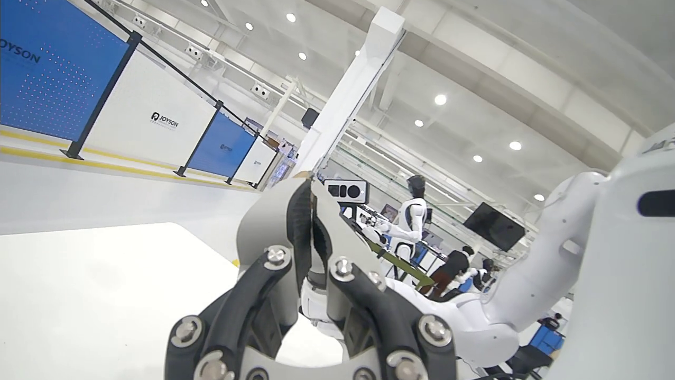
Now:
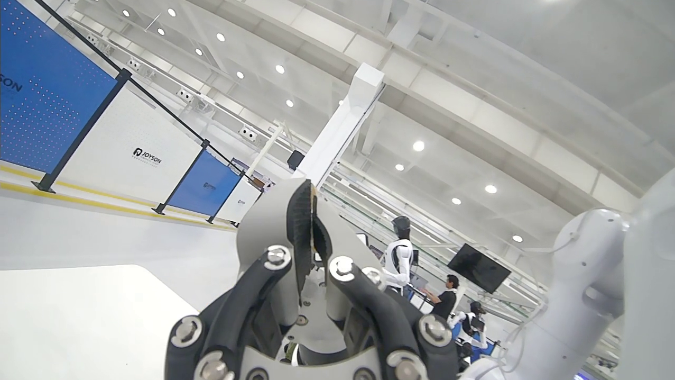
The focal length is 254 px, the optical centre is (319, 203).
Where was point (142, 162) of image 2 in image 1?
[161, 126]
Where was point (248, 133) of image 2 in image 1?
[260, 91]
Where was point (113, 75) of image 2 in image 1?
[124, 38]
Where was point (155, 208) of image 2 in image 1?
[176, 171]
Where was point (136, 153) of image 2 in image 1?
[153, 118]
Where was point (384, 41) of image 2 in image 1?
out of view
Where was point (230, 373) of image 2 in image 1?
on the gripper
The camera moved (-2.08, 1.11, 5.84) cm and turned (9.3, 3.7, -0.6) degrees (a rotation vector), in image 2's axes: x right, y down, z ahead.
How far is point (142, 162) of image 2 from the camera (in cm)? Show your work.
In image 1: (161, 126)
Lens distortion: small
With the camera's turn undone = (161, 126) rotated by (-9.3, -3.7, 0.6) degrees = (144, 165)
Shift in y = 165 − 162 = 3 px, too small to triangulate
Depth by eye ≈ 269.2 cm
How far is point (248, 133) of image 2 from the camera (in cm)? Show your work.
In image 1: (260, 91)
Lens distortion: small
With the camera's turn undone = (260, 91) rotated by (-9.3, -3.7, 0.6) degrees = (247, 135)
Shift in y = 135 − 133 = 2 px, too small to triangulate
Depth by eye ≈ 708.3 cm
